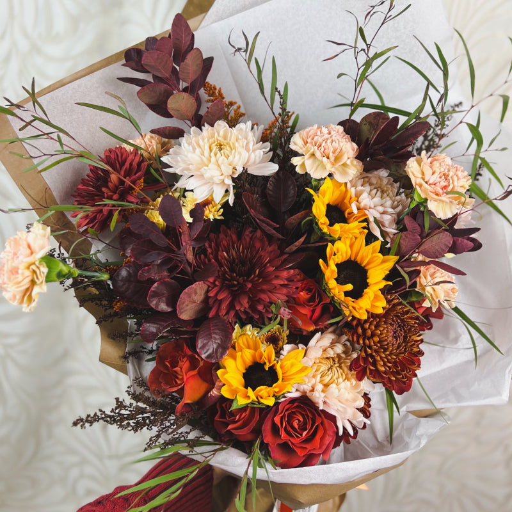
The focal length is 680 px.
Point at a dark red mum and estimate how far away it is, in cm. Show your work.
Position in the image: (109, 187)
Endpoints: (78, 228), (137, 151)
Size in pixels = sqrt((137 - 78)^2 + (228 - 151)^2) = 97 px
Actual size ≈ 9.6 cm
Depth = focal length * actual size / size in pixels = 680 * 9.6 / 97 = 67.3 cm
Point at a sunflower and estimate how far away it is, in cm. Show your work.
Position in the image: (259, 372)
Endpoints: (217, 374), (310, 370)
Size in pixels = sqrt((310 - 217)^2 + (374 - 370)^2) = 93 px
Actual size ≈ 8.6 cm
Depth = focal length * actual size / size in pixels = 680 * 8.6 / 93 = 62.9 cm
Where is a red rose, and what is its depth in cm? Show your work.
Position in the image: (298, 433)
Endpoints: (265, 416), (331, 449)
Size in pixels = sqrt((331 - 265)^2 + (449 - 416)^2) = 74 px
Actual size ≈ 6.9 cm
Depth = focal length * actual size / size in pixels = 680 * 6.9 / 74 = 63.4 cm
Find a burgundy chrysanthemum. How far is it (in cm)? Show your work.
Position in the image: (247, 274)
Endpoints: (217, 233), (271, 314)
Size in pixels = sqrt((271 - 217)^2 + (314 - 233)^2) = 97 px
Actual size ≈ 8.7 cm
Depth = focal length * actual size / size in pixels = 680 * 8.7 / 97 = 61.0 cm
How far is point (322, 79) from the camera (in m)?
0.774
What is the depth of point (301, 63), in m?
0.769
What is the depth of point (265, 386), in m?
0.612
